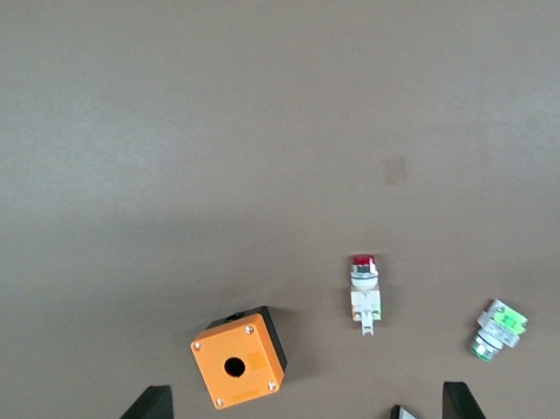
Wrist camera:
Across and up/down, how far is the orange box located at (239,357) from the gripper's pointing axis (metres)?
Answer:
Left by 0.092 m / down by 0.102 m
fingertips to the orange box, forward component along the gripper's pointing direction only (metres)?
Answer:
~0.292 m
